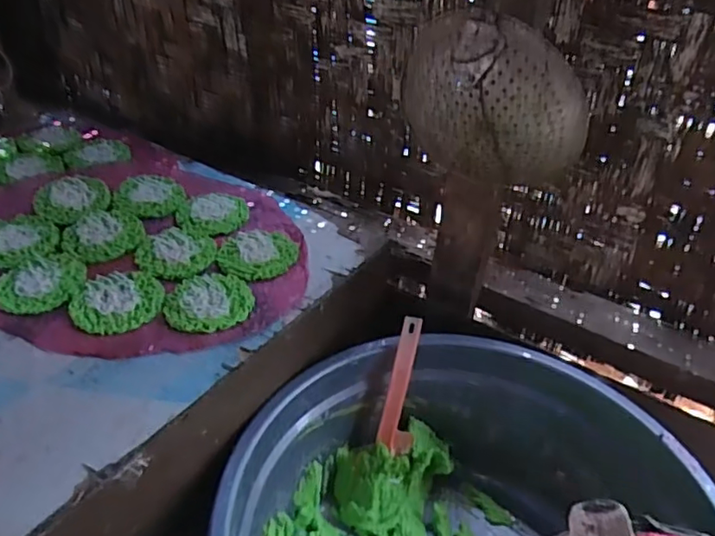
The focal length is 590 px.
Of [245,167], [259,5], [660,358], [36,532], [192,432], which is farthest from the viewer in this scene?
[245,167]

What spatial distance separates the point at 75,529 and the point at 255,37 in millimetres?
696

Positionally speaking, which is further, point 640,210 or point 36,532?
point 640,210

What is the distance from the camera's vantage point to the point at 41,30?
109.6 cm

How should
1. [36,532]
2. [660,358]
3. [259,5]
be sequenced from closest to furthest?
[36,532]
[660,358]
[259,5]

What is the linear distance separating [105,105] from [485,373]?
94.0 centimetres

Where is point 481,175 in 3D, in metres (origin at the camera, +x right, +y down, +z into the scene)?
(0.122, -0.091, 0.582)

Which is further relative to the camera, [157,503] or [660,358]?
[660,358]

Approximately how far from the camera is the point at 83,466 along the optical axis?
407mm

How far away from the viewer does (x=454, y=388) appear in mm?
651

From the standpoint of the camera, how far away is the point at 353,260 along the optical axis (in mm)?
620

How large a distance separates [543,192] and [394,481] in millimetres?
399

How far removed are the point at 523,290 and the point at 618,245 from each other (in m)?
0.127

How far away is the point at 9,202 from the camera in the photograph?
63.7 centimetres

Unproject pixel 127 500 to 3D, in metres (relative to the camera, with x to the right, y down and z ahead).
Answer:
(-0.165, 0.167, 0.425)

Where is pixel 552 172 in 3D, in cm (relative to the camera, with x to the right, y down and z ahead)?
(18.3, -8.9, 55.3)

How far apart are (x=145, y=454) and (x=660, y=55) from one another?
60.8 centimetres

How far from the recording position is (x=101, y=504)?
0.402 m

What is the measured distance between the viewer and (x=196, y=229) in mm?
641

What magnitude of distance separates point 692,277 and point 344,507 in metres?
0.481

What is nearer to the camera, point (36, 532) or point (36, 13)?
point (36, 532)

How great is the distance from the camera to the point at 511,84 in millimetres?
493

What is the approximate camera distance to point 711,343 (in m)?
0.705
